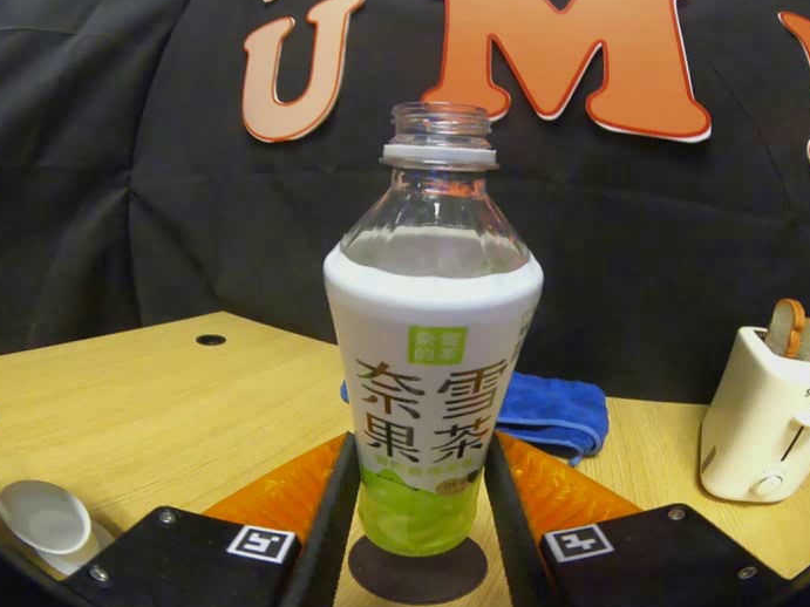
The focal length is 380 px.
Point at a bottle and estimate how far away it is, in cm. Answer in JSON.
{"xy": [433, 274], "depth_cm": 7.6}
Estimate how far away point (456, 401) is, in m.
0.084
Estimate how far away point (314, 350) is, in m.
0.545
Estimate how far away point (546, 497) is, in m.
0.088
